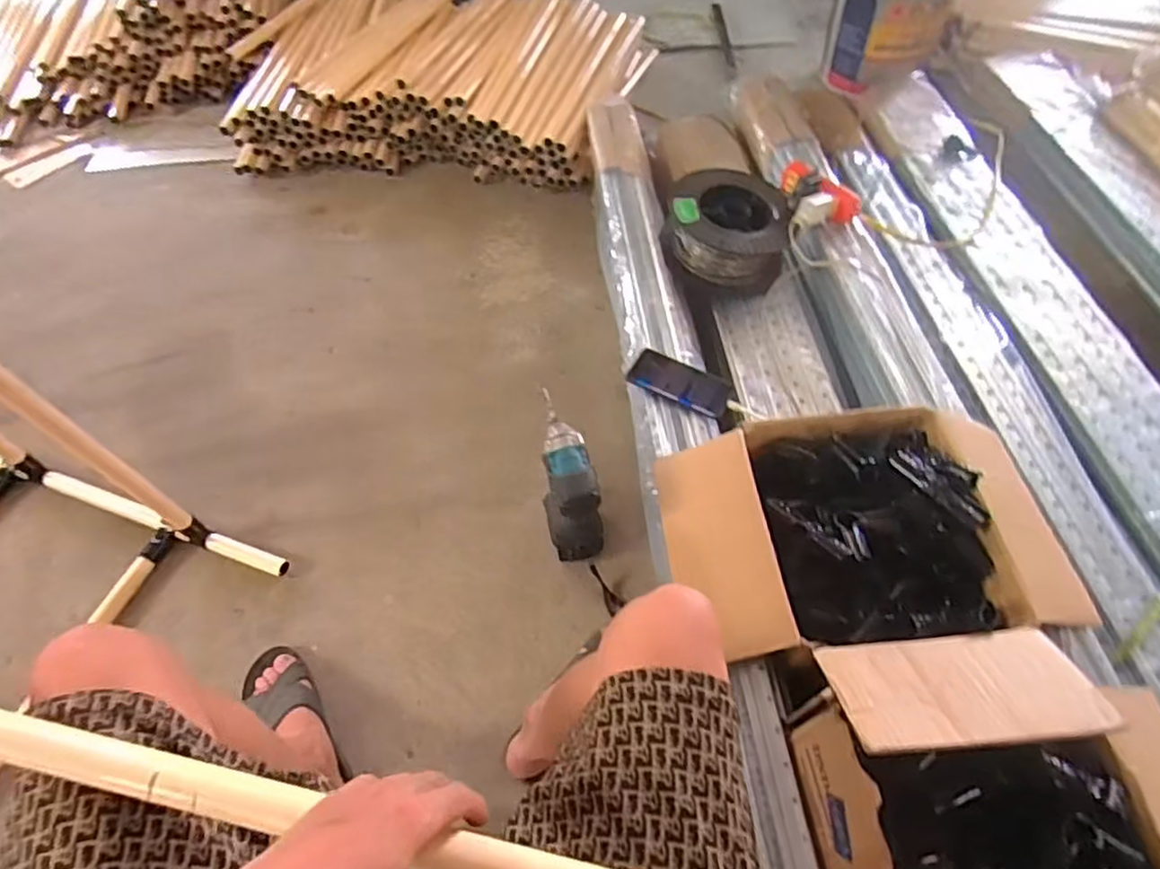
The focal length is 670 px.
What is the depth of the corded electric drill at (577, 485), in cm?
98.9
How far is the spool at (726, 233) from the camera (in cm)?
126.2
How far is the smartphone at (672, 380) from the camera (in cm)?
105.3
